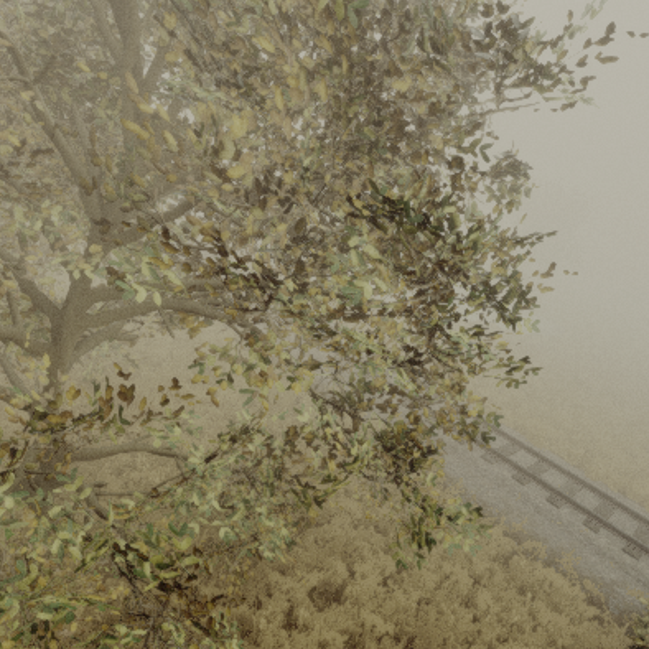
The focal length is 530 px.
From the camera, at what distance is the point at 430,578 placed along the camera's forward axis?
367 inches

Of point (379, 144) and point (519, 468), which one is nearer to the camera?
point (379, 144)

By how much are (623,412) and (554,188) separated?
1283 inches

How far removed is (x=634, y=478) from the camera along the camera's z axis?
52.6 feet

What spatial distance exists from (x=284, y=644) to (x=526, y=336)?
2919 centimetres

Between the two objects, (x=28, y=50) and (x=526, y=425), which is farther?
(x=526, y=425)

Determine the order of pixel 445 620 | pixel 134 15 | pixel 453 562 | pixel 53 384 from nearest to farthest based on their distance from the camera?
pixel 134 15
pixel 53 384
pixel 445 620
pixel 453 562

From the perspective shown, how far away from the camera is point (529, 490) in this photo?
13.2m

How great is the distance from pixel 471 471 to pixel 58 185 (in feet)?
36.9

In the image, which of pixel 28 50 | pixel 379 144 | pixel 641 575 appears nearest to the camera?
pixel 379 144

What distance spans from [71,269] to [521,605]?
31.9 feet

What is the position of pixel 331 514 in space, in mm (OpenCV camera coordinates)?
(208, 3834, 10723)

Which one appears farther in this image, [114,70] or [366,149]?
[114,70]

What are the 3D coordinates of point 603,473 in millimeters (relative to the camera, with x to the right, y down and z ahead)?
(8964, 4764, 16032)

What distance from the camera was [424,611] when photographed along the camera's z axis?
9214 mm

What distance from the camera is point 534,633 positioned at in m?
9.20

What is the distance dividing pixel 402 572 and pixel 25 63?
9.45 m

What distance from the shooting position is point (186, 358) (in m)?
15.3

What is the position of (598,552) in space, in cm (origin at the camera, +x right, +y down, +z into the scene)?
(637, 527, 1162)

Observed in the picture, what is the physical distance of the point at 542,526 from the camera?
12115 mm

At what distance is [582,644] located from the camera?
8.95 meters
